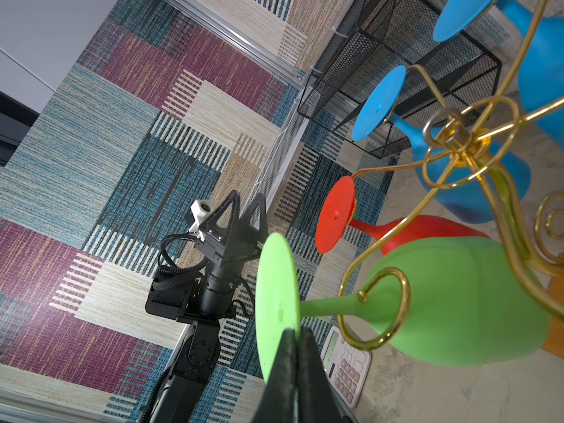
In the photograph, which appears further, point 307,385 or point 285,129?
point 285,129

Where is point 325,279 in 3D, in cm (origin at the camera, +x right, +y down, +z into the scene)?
(14.7, 21.2, 78.6)

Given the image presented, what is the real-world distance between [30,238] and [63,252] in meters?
0.073

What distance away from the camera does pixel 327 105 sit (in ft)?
2.617

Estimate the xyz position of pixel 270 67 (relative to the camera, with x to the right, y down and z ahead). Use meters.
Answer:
(-0.033, -0.430, 0.757)

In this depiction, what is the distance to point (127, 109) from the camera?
26.33 inches

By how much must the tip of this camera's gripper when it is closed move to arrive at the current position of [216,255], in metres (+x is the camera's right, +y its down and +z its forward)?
(-0.099, 0.010, 0.261)

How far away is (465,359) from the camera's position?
0.126 m

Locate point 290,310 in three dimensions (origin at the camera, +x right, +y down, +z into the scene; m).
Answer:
(0.004, 0.037, 0.096)

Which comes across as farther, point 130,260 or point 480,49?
point 130,260

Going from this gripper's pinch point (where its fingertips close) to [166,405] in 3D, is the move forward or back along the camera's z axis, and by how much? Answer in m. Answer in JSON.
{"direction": "forward", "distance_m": 0.241}

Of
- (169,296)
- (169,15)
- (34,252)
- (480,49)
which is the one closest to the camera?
(169,296)

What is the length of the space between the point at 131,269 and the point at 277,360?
70.9cm

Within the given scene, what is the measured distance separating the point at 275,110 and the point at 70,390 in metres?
0.881

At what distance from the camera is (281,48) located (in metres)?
0.695

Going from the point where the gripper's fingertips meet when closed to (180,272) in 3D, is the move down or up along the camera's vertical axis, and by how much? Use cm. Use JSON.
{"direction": "down", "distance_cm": 4.1}

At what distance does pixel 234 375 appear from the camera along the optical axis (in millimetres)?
709

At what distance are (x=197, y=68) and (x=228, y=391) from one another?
0.887 meters

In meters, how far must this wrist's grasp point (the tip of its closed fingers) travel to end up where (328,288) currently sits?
0.733

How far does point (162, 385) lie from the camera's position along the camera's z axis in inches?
14.20

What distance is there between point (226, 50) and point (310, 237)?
60.3 centimetres

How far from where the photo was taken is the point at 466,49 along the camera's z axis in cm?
44.6

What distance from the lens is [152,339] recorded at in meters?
0.664

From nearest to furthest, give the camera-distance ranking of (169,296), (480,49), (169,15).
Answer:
1. (169,296)
2. (480,49)
3. (169,15)

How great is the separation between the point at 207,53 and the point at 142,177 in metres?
0.393

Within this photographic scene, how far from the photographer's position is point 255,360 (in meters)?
0.727

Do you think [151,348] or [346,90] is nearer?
[151,348]
